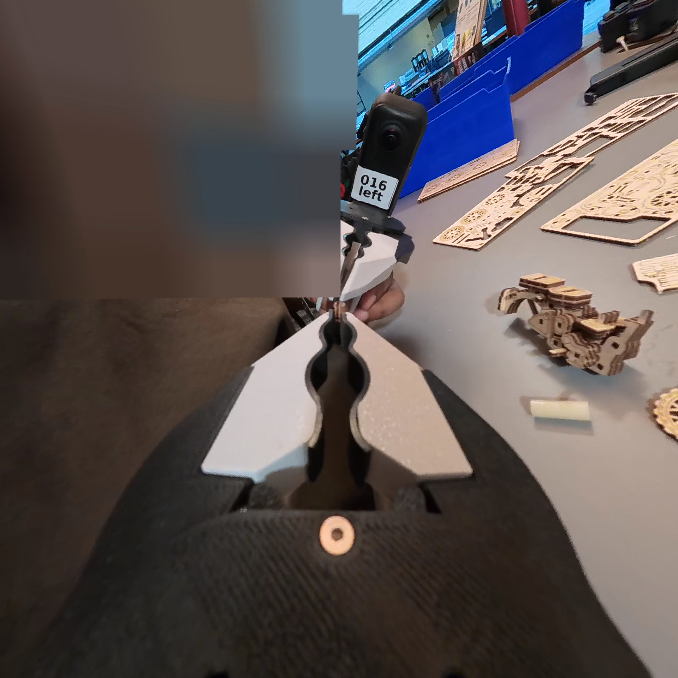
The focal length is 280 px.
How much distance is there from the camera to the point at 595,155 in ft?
1.090

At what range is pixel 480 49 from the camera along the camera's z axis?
88.9 centimetres

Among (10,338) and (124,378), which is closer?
(10,338)

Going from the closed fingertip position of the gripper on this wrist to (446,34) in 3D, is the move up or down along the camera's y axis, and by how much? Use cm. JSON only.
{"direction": "up", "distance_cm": 468.2}

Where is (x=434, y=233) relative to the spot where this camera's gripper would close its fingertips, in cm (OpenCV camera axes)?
(14.1, -14.1, 26.5)

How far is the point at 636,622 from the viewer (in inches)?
3.90

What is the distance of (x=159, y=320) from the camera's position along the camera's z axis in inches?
7.43

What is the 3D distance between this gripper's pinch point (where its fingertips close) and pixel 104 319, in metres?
0.137

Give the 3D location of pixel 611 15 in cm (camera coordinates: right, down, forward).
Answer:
(54.6, -64.7, 57.0)

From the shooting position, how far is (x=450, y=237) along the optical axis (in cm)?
37.4

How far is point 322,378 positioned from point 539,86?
0.988 metres

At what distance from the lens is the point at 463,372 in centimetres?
21.4

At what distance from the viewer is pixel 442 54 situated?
432.1 centimetres

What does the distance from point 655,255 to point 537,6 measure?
1.751 metres

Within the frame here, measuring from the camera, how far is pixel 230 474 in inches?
2.51

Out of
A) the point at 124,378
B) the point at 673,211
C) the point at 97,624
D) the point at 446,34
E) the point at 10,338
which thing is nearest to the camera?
the point at 97,624

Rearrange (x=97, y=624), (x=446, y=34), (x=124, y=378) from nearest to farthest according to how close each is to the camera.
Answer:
(x=97, y=624)
(x=124, y=378)
(x=446, y=34)

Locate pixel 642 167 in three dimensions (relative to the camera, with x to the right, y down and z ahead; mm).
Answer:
(286, -162, 268)

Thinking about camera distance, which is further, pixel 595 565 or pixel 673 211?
pixel 673 211

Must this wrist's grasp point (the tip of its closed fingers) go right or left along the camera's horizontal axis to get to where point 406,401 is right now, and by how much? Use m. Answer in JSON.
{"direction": "right", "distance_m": 0.020}

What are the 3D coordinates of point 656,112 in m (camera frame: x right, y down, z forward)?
(0.363, -0.259, 0.325)

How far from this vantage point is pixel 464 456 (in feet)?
0.221

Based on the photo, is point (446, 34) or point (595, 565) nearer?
point (595, 565)

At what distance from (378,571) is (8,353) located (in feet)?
0.572
